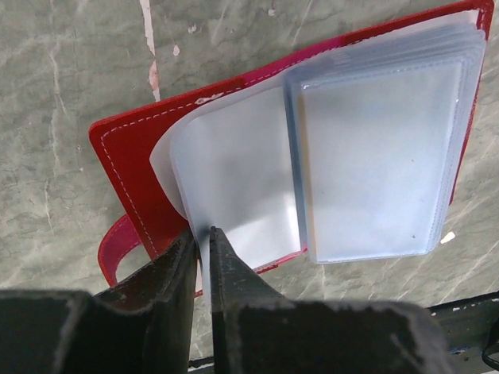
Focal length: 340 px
Work out how far left or right the red cover at (125, 134) is from the claw. I'd say 2.8 cm to the left.
How far ahead of your fingertips is the red cover at (125, 134), counting only the way the gripper faces? The red cover at (125, 134): 1.7 cm.
